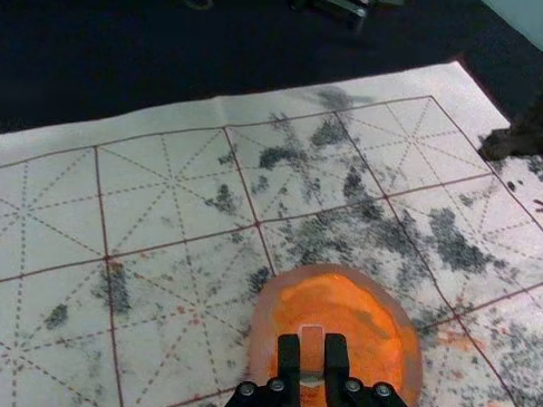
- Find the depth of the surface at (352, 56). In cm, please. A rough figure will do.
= 43
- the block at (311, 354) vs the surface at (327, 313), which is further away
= surface at (327, 313)
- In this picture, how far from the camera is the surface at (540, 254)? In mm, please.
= 293
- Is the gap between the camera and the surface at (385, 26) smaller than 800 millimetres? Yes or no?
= Yes
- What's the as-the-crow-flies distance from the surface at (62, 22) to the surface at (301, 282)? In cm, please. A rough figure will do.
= 36
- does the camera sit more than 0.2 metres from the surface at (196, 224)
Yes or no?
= Yes
